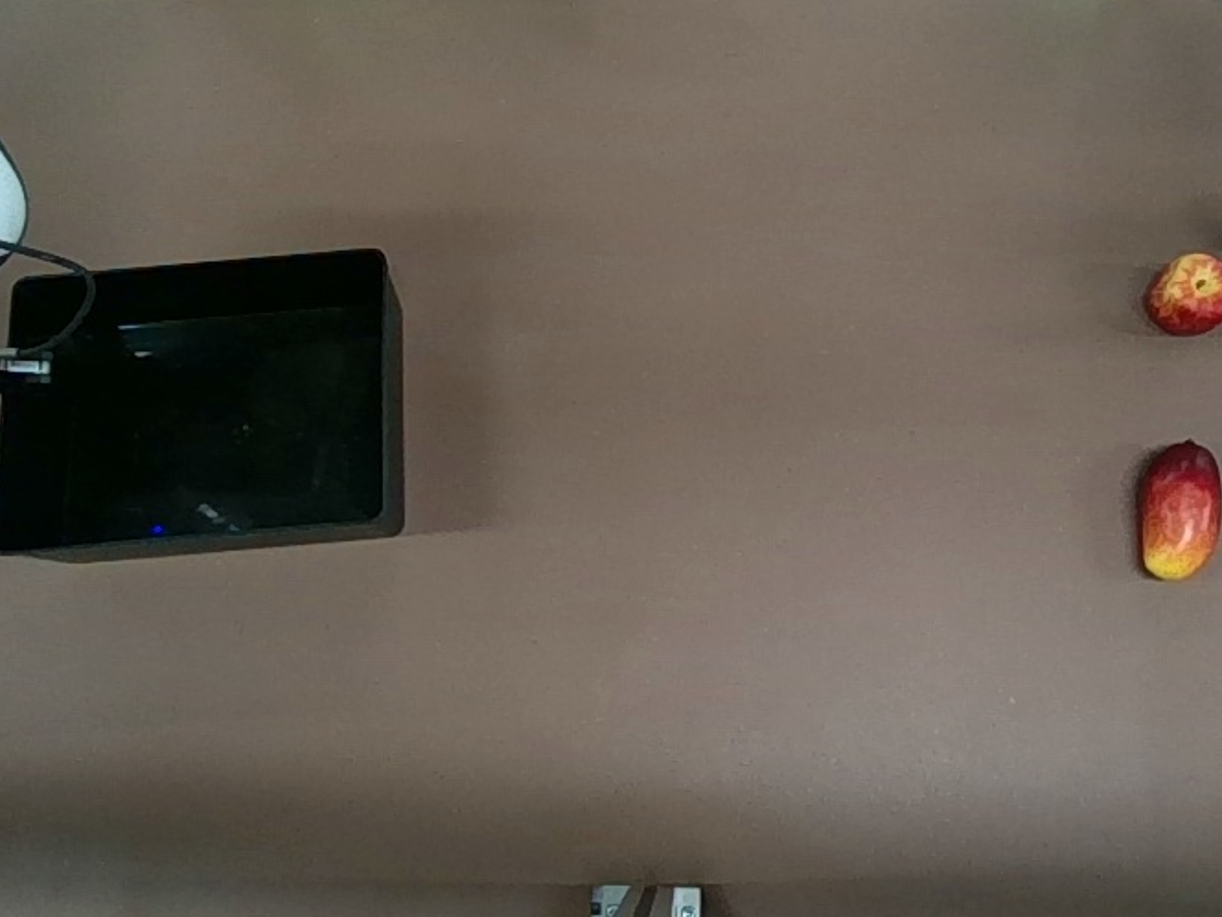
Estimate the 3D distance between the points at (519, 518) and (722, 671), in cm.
22.2
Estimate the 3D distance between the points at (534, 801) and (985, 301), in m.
0.607
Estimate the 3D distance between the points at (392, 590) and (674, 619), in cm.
24.7
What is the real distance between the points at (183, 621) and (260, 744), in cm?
12.8
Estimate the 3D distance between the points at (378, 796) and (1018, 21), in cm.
96.2
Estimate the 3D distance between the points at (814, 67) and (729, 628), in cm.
56.8
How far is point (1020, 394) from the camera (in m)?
1.105
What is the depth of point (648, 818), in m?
0.982
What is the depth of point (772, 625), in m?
1.037
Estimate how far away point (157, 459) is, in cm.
108.0
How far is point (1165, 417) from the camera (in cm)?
110.1
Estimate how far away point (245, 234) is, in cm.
115.7
